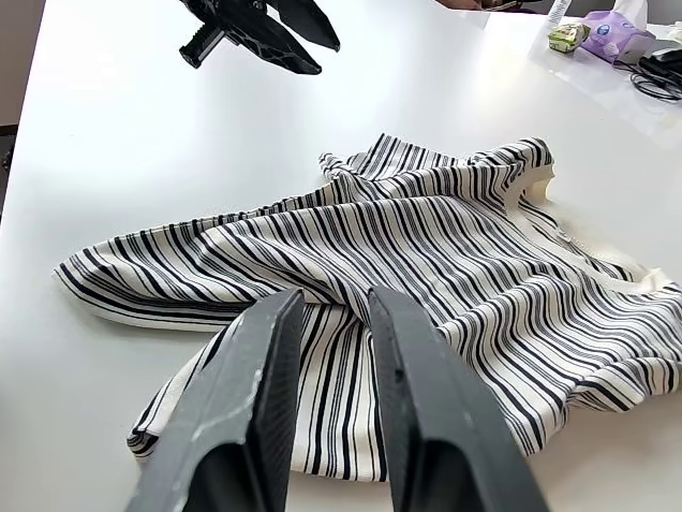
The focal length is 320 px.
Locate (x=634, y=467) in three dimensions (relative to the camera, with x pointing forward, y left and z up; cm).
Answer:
(18.7, -17.8, -12.8)

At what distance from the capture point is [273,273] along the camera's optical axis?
235 mm

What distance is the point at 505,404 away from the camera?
7.68 inches

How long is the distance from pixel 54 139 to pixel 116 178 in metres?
0.100

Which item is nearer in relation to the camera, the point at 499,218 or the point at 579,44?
the point at 499,218

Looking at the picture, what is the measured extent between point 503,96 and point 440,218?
1.142ft

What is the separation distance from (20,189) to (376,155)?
0.335 m

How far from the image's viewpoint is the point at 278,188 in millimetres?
319

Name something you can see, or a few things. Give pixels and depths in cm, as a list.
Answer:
- striped cloth [428,246]: 27.6 cm

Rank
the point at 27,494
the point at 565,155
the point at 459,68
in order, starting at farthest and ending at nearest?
1. the point at 459,68
2. the point at 565,155
3. the point at 27,494

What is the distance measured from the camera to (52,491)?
0.506 ft

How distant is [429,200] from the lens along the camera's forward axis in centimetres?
29.3

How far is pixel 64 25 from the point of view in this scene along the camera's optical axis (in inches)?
20.12

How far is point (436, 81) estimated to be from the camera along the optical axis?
524mm

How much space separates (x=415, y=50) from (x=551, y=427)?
2.011ft

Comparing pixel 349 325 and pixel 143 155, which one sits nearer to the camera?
pixel 349 325

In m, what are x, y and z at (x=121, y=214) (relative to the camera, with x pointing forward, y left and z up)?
(0.275, 0.183, 0.035)

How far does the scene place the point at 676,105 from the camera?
59.0cm
